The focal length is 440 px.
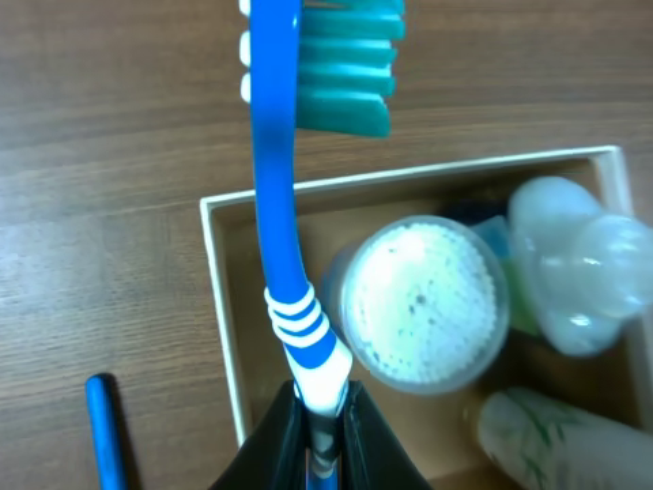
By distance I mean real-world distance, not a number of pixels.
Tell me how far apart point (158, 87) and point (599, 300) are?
25.4 centimetres

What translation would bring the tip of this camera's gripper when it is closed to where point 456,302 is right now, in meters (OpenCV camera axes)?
(0.060, -0.007, 0.107)

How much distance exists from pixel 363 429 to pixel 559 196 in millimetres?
160

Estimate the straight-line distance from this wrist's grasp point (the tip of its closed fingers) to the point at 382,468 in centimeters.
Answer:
3.7

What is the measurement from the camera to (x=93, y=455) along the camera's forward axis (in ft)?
0.82

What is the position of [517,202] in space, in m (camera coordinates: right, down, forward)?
(0.084, -0.019, 0.194)

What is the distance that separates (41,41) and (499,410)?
339 millimetres

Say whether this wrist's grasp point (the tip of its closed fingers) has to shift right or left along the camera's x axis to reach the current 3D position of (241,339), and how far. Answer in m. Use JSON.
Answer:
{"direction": "left", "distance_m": 0.050}

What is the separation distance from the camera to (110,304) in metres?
0.26

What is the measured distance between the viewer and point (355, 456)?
0.07 m

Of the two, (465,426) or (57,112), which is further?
(465,426)

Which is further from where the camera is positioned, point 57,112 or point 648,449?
point 57,112

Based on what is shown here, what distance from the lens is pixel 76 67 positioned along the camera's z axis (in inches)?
10.12

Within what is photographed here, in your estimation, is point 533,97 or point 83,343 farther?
point 533,97

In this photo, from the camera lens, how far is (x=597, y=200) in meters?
0.20

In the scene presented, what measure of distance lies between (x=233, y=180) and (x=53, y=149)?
0.338 feet

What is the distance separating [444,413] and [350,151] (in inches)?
7.03

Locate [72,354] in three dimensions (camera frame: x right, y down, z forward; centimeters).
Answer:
(-14.4, 6.2, 25.0)

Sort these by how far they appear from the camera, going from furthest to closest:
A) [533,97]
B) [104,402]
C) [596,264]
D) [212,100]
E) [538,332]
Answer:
[533,97] > [212,100] > [104,402] > [538,332] > [596,264]

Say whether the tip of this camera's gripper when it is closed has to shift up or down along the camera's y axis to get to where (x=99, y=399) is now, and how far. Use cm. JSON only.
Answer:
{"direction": "down", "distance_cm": 5.2}

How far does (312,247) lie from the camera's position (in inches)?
10.80

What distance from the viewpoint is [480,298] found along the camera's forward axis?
0.20 m

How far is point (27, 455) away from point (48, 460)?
1.1 centimetres

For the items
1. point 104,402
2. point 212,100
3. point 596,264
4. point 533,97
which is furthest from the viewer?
point 533,97

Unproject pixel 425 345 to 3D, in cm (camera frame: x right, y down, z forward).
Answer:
(4.5, 4.5, 20.0)

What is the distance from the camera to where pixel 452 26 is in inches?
11.76

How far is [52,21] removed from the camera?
0.26 meters
